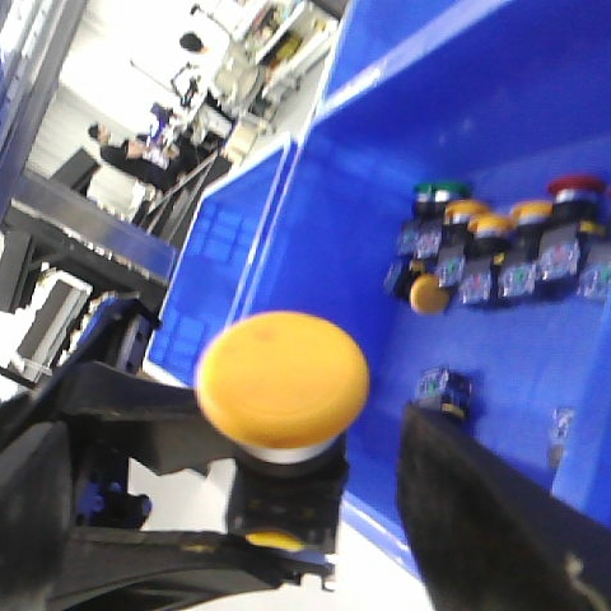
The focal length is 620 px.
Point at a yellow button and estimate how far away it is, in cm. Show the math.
Pixel: (283, 376)
Endpoints: (196, 380), (368, 380)
Size in pixels = 368 − 196 = 172 px
Actual size ≈ 3.9 cm
Distance from the camera = focal length × actual size ÷ size in pixels = 620 × 3.9 ÷ 172 = 14.1 cm
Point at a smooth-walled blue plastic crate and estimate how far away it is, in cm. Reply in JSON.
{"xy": [234, 217], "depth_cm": 110.6}
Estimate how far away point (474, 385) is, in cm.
50.6
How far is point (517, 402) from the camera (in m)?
0.458
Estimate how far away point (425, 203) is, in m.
0.617
